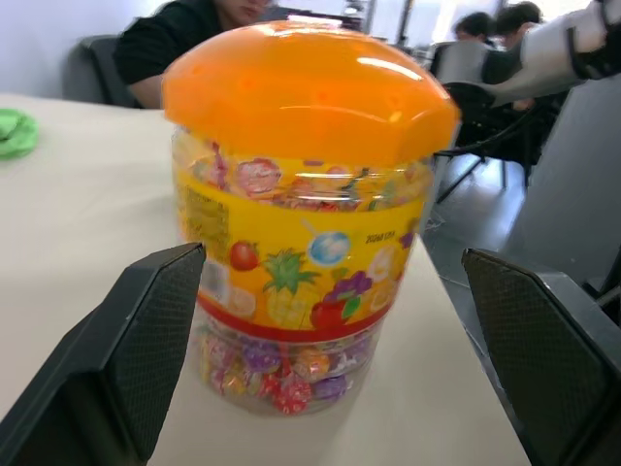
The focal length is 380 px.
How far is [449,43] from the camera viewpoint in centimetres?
39.6

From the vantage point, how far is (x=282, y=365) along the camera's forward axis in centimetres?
19.7

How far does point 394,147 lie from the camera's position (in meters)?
0.134

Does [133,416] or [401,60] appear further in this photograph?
[401,60]

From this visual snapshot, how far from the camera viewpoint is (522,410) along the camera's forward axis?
75 millimetres

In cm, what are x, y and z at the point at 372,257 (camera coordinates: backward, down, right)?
(-16.3, 0.9, 2.8)

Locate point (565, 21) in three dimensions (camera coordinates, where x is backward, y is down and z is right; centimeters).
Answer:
(-32.8, -18.4, 22.3)

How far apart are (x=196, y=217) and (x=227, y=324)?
0.184ft

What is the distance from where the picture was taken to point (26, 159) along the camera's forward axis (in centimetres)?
52.3

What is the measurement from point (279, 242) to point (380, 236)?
0.042 m

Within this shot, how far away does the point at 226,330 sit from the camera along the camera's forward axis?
18.9 centimetres

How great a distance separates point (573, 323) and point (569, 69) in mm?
370

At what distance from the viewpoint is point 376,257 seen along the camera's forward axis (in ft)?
0.540

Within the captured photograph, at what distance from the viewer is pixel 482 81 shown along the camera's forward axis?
0.387 meters

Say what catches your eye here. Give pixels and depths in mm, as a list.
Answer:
- fruit-printed label [291,271]: 158 mm

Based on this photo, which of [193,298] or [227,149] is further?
[227,149]

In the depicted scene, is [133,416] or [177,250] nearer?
[133,416]

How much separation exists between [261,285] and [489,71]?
0.350 m
